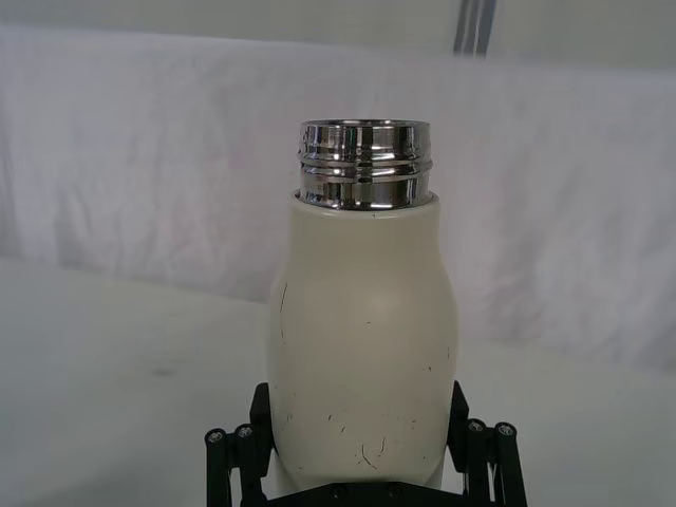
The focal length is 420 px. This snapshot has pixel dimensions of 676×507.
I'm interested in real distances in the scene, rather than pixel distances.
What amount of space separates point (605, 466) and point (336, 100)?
1.446 feet

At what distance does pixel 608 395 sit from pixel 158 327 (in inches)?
18.18

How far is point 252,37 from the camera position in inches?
28.72

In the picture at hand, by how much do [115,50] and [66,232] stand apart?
0.923 ft

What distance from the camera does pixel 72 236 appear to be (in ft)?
2.06

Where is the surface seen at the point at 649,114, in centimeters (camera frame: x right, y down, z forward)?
(32.9, -15.6, 44.1)

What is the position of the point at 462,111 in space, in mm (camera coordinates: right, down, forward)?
(136, -169, 471)

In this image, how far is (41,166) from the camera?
599mm

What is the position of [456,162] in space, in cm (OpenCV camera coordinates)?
(13.5, -11.6, 48.9)

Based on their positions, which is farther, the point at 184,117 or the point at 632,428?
the point at 184,117

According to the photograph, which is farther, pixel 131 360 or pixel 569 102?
pixel 569 102

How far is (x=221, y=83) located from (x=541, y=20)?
0.49 meters

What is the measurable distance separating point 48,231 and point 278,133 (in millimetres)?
407

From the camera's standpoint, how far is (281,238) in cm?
56.2

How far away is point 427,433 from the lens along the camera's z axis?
0.463ft

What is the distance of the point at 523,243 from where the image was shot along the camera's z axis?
0.50 meters

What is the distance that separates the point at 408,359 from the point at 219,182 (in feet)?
1.58

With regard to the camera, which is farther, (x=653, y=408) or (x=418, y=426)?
(x=653, y=408)

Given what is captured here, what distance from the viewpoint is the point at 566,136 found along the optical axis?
1.511 ft

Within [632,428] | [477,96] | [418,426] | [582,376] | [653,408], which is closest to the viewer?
[418,426]

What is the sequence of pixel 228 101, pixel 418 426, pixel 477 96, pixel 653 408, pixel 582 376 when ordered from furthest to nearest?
pixel 228 101
pixel 477 96
pixel 582 376
pixel 653 408
pixel 418 426

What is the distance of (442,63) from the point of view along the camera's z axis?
1.519ft

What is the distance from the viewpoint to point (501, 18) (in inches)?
25.05
